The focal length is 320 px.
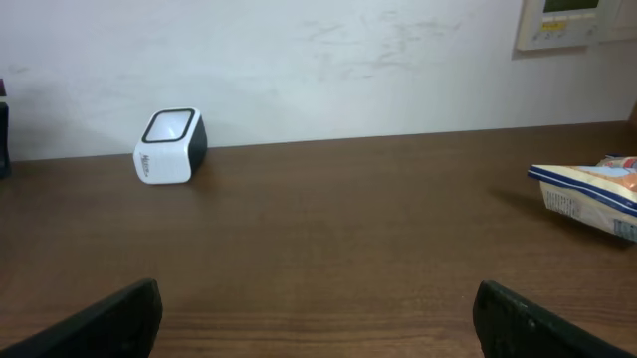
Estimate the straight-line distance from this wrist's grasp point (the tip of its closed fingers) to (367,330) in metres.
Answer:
0.203

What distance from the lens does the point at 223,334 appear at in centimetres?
27.6

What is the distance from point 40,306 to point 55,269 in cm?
5.5

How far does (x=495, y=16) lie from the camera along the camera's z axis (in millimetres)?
529

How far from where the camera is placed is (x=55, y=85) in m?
0.595

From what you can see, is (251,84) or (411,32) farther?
(251,84)

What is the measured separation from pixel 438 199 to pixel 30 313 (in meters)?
0.466

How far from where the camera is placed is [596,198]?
31.8 cm

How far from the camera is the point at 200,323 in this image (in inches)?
11.29

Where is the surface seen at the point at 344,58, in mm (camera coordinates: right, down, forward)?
(51, -210, 565)

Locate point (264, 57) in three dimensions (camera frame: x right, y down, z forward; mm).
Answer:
(-90, -212, 566)

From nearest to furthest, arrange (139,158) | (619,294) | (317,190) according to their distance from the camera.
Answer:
(619,294), (317,190), (139,158)

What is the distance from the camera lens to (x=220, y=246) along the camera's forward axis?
1.237ft

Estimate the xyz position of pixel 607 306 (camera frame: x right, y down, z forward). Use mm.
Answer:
(247, 109, 271)

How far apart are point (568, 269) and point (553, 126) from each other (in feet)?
1.343

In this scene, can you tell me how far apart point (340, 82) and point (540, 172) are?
0.353 m

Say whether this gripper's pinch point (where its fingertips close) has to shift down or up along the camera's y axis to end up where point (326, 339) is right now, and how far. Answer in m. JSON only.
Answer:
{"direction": "down", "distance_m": 0.099}

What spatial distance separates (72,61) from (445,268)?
689 millimetres

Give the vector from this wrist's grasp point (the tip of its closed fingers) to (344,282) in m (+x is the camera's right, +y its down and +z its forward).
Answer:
(0.029, 0.068, 0.220)

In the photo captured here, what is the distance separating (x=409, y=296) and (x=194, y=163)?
39.9cm

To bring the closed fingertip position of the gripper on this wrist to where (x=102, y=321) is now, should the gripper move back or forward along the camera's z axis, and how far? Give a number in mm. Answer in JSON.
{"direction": "back", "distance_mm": 25}

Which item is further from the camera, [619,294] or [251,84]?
[251,84]

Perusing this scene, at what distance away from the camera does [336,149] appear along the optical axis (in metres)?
0.587

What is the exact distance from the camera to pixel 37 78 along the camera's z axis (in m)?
0.589

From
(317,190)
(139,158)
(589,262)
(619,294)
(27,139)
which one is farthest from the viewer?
(27,139)

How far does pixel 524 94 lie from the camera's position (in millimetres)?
593

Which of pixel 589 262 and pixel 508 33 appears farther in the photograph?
pixel 508 33
